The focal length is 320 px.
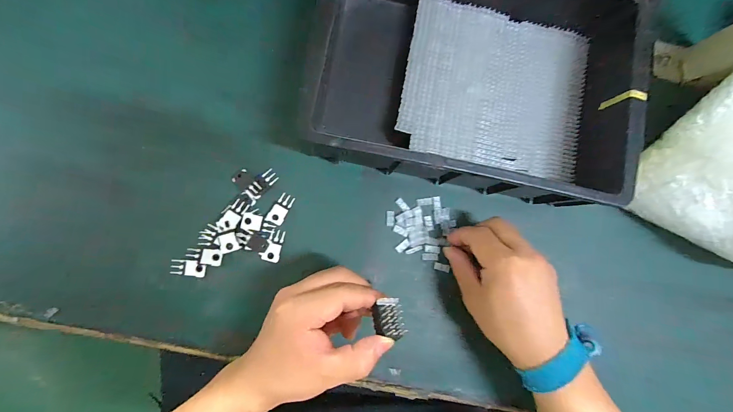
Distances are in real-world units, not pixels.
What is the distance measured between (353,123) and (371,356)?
220mm

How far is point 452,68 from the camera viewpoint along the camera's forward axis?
1.062 feet

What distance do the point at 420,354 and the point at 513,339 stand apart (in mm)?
99

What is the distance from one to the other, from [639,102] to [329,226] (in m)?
0.303

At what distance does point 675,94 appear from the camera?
366 mm

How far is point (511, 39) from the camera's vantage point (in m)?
0.333

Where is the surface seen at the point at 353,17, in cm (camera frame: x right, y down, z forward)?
(-1.4, -19.8, 33.7)

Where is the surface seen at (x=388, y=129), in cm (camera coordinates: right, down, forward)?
(2.2, -7.9, 33.4)

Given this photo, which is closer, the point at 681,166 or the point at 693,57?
the point at 681,166

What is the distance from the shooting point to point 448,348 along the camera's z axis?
0.329 meters

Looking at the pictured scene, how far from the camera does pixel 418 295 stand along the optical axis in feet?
1.084

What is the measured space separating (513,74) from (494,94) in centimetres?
3.1

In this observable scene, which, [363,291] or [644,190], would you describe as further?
[644,190]

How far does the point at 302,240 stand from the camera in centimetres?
31.9

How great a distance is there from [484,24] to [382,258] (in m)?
0.261

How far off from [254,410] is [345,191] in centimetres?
20.3

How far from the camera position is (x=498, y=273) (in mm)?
266

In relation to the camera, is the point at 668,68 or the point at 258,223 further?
the point at 668,68

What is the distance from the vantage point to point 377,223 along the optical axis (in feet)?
1.087

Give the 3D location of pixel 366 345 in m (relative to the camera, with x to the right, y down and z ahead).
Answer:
(0.000, 0.105, 0.241)

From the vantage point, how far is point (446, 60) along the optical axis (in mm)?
324

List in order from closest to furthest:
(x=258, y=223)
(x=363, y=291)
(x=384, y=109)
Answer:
(x=363, y=291) < (x=258, y=223) < (x=384, y=109)

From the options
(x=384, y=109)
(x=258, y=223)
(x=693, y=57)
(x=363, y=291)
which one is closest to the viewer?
(x=363, y=291)
